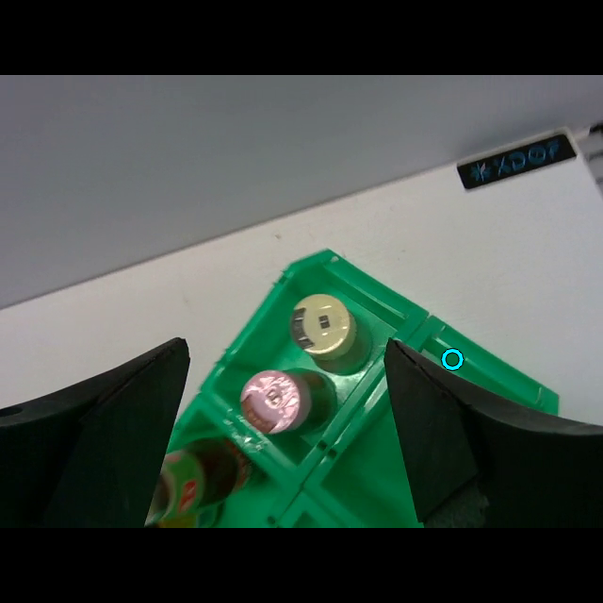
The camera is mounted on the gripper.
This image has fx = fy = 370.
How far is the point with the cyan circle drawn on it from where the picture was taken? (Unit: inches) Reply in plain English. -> 12.8 in or so.
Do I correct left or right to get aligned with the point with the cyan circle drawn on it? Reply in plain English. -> Confirmed: right.
